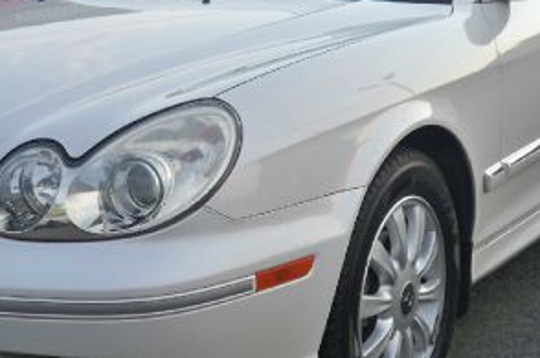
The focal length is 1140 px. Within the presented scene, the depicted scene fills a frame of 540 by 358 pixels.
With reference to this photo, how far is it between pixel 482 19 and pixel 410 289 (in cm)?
86

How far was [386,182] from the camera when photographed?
270 cm

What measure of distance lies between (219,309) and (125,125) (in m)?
0.42

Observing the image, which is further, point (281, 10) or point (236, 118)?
point (281, 10)

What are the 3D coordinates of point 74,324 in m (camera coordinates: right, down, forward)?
(-0.38, 0.28, 2.18)

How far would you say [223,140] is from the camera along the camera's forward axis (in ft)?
7.73

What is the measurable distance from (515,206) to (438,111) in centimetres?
72

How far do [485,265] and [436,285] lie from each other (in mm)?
395

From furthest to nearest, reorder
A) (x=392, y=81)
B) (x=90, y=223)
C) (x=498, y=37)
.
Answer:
1. (x=498, y=37)
2. (x=392, y=81)
3. (x=90, y=223)

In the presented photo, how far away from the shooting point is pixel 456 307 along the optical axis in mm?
3153

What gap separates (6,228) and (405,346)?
112 cm

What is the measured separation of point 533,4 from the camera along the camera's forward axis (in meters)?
3.60

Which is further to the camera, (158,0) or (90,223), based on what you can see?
(158,0)

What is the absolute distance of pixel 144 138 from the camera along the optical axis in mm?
2322

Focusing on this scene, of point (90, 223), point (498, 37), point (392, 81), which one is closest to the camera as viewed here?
point (90, 223)

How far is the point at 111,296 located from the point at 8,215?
30 cm

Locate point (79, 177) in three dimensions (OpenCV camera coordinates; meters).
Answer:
(-0.38, 0.00, 2.27)

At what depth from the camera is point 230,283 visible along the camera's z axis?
2275 millimetres

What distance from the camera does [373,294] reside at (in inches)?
109

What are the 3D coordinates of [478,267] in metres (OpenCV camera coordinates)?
(0.59, 0.25, 3.33)

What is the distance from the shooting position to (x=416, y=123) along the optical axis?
2800 millimetres

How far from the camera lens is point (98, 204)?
2.26 metres

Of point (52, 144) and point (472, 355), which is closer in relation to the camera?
point (52, 144)
